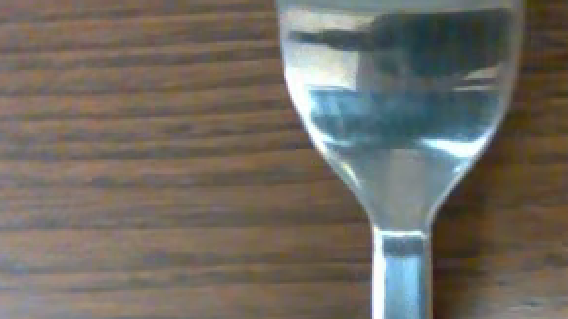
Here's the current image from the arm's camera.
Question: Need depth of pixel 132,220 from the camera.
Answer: Roughly 3.7 in.

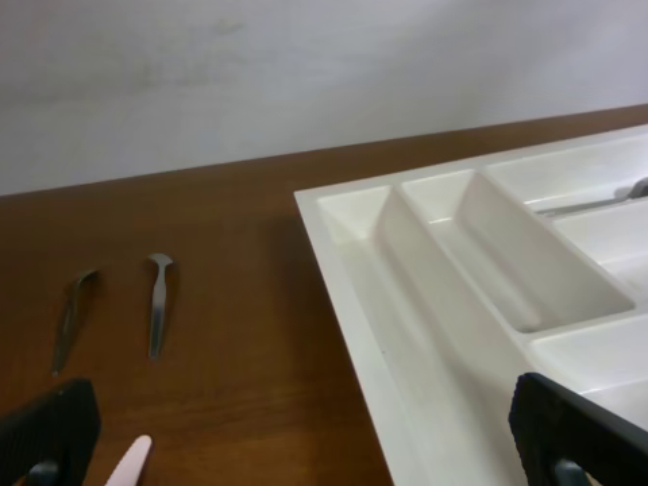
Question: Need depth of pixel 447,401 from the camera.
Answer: Roughly 11.0 in.

